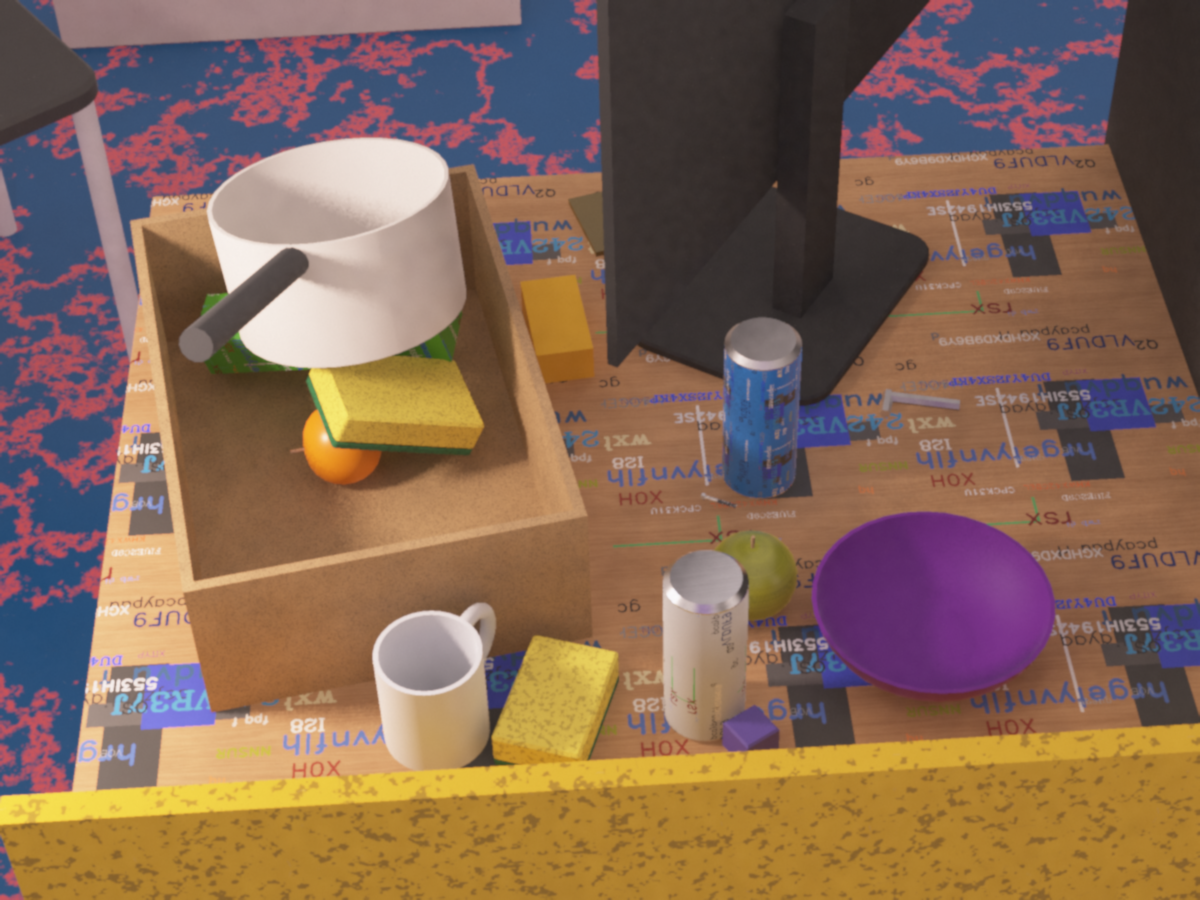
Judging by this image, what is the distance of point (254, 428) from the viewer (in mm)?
1680

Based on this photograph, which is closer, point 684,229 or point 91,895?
point 91,895

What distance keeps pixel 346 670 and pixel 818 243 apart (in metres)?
0.50

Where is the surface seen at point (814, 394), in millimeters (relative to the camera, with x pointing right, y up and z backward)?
(160, 41, -1681)

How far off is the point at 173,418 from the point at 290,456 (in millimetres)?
101

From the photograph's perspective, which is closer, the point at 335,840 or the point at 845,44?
the point at 335,840

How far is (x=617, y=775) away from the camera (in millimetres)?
1309

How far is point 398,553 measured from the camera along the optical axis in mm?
1430

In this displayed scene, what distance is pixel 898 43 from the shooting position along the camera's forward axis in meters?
3.41

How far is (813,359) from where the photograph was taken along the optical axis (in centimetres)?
170.8

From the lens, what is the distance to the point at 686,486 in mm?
1630

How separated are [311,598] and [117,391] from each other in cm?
154.3

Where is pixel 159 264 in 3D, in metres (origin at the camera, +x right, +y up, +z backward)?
(-0.332, 0.140, -1.697)

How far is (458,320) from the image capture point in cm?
166.1

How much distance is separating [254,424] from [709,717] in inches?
17.68

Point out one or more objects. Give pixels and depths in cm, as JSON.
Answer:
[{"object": "hex key", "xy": [915, 401], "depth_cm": 167.9}, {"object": "pot", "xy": [339, 279], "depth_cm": 151.3}]

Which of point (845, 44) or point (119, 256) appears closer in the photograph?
point (845, 44)

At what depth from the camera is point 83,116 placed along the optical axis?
2628mm
